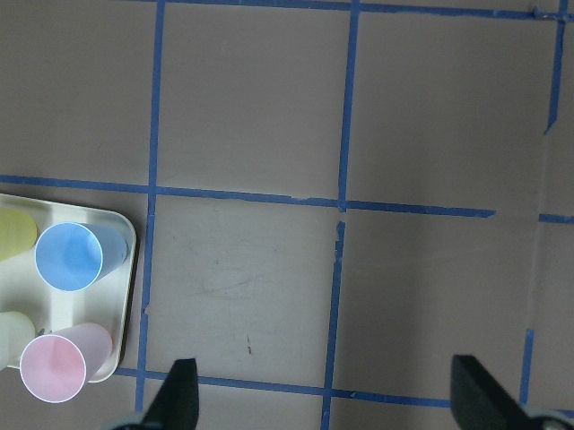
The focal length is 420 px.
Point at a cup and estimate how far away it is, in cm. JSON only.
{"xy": [60, 360], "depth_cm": 50.2}
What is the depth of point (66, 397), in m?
0.455
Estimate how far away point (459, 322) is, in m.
0.512
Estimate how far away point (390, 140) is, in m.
0.504
